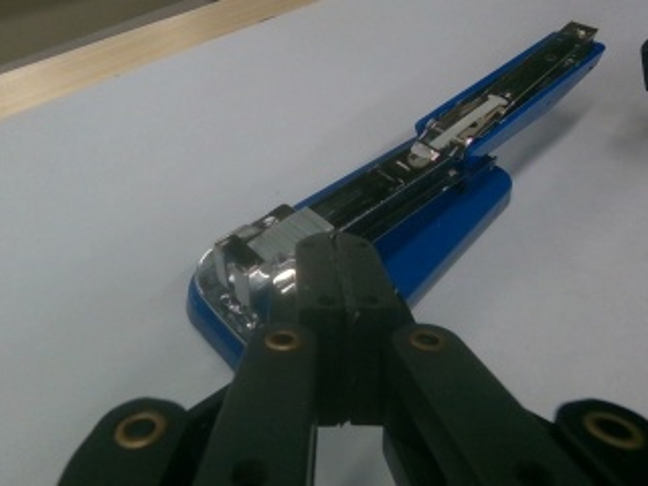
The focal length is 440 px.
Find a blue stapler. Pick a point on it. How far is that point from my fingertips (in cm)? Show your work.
Where the fingertips would meet: at (325, 272), depth ≈ 11.4 cm
Blue stapler: at (420, 199), depth ≈ 15.2 cm
Ahead = object depth - fingertip depth = 15.2 - 11.4 = 3.8 cm
Right of the fingertips ≈ 3.6 cm
Down from the fingertips ≈ -2.3 cm
Distance = √(ahead² + right² + down²) = √(3.8² + 3.6² + (-2.3)²) = 5.7 cm
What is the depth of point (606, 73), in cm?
25.3
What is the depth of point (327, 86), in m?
0.25
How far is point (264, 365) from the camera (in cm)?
6.7
